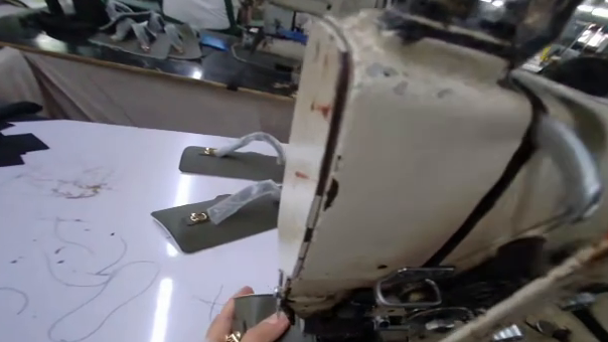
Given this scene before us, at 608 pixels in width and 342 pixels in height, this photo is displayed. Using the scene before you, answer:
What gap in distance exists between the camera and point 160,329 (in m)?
0.329

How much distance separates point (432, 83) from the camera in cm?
6.5

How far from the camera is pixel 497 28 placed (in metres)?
0.069

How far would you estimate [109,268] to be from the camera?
1.319 ft

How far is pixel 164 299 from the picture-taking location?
36.5 cm

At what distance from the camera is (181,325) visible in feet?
1.099
